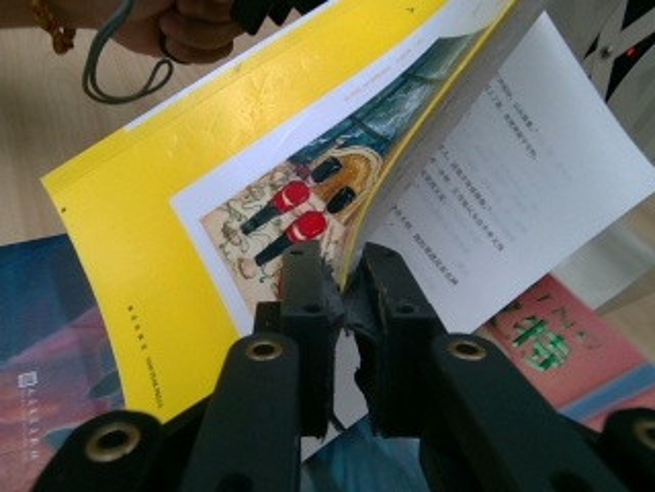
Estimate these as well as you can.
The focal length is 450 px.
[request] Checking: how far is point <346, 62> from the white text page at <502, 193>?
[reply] 77 millimeters
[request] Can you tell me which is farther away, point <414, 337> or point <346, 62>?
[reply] point <346, 62>
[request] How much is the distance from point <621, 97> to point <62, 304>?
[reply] 400 millimeters
